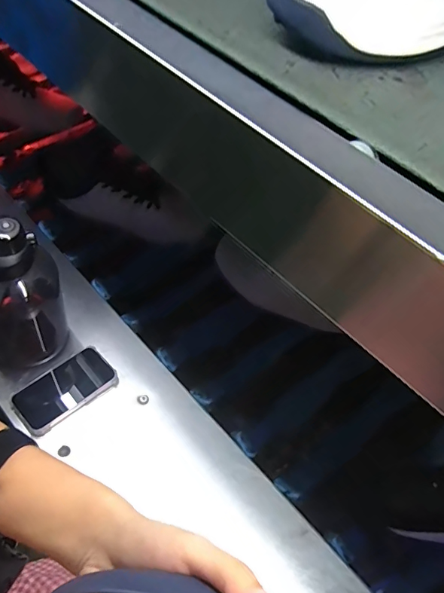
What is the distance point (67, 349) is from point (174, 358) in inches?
7.39

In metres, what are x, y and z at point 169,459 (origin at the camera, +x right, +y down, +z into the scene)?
(-0.078, 0.237, 0.603)

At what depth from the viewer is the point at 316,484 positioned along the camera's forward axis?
0.69 m

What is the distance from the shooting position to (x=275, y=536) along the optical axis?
1.810 ft

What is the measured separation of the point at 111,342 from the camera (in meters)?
0.70

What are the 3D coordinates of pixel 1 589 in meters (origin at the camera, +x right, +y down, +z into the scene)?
(-0.147, 0.195, 0.247)

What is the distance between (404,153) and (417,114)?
60 millimetres

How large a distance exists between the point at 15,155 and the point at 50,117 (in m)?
0.13

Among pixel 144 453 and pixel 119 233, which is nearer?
pixel 144 453

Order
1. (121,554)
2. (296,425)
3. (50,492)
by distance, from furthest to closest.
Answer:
1. (296,425)
2. (50,492)
3. (121,554)

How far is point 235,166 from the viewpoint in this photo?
2.106 ft

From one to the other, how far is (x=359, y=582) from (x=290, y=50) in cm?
59.0

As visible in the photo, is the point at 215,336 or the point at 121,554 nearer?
the point at 121,554

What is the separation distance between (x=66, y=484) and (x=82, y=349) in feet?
1.47

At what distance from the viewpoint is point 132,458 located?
59.7 centimetres

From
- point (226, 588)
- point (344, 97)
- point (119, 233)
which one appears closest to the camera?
point (226, 588)

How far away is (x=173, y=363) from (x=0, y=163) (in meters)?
0.75

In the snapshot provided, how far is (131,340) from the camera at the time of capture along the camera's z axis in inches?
27.64

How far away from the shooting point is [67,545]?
0.755ft

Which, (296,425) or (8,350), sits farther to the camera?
(296,425)

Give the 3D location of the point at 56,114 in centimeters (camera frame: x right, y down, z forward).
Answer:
(-42.0, -42.5, 115.0)

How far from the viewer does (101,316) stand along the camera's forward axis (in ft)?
2.39

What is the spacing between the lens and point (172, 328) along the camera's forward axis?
31.31 inches
